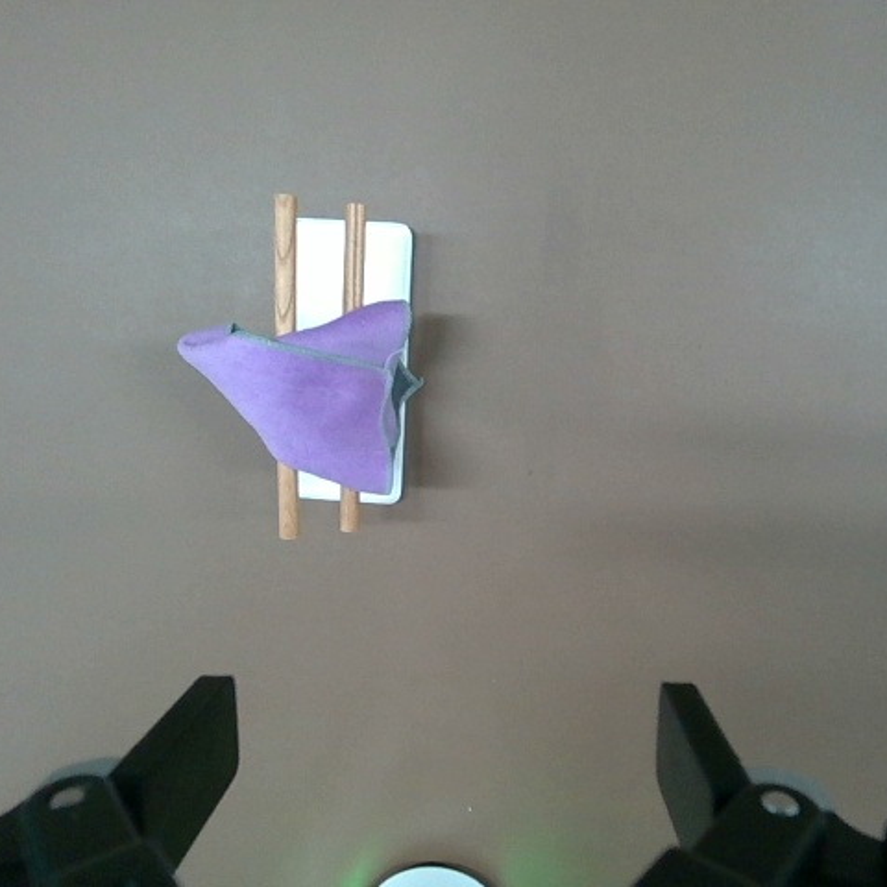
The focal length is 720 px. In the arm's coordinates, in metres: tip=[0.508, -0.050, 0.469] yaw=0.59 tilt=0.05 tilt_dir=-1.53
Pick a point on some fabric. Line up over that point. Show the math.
Fabric: pixel (318, 392)
Going straight down, the gripper lands at: (499, 449)
Error right in the picture: about -0.120 m
Error up in the picture: about 0.060 m
Picture right, in the arm's axes = (cos(yaw), sin(yaw)) = (cos(0.59), sin(0.59)) = (0.831, 0.556)
Picture up, in the arm's axes = (-sin(yaw), cos(yaw)) = (-0.556, 0.831)
Move = error right * picture right + error up * picture up = -0.120 * (0.831, 0.556) + 0.060 * (-0.556, 0.831) = (-0.133, -0.017) m
New position = tip + move = (0.508, -0.050) + (-0.133, -0.017) = (0.375, -0.067) m
Distance to move = sqrt((-0.133)^2 + (-0.017)^2) = 0.134 m
Lined up before moving (within 0.02 m)? 0.134 >= 0.02, so no
